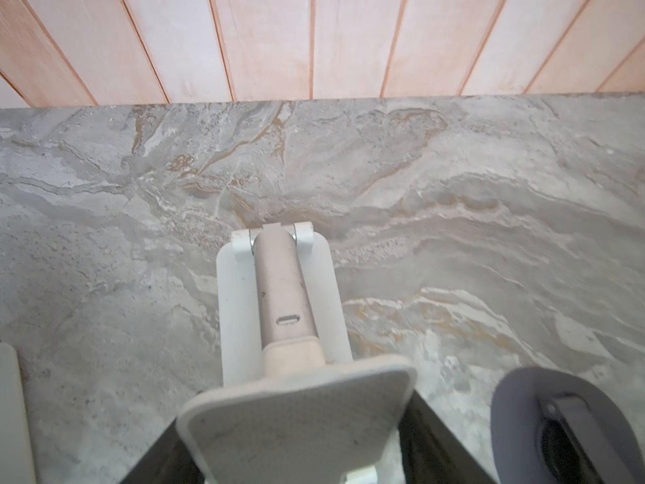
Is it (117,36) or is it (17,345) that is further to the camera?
(117,36)

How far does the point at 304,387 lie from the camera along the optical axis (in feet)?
0.221

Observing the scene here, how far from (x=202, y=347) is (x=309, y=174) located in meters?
0.151

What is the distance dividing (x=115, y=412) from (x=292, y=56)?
283 millimetres

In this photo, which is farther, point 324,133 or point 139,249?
point 324,133

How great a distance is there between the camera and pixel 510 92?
0.289 meters

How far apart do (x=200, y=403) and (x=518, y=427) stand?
19.0 centimetres

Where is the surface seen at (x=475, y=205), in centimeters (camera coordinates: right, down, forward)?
(12.3, -2.7, 23.1)

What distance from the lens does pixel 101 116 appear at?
0.833 feet

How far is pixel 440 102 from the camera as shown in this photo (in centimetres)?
28.0

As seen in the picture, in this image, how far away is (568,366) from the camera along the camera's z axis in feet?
0.603

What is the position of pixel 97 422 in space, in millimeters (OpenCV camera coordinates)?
(-137, 103, 153)

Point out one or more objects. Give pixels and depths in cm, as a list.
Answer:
- white folding stand (284, 293): 11.4 cm

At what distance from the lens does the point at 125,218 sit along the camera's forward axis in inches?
8.26

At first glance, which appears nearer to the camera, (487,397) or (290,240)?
(290,240)

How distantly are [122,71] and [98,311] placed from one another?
0.200m

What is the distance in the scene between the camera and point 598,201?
0.239 m

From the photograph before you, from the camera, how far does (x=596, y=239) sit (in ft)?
0.736
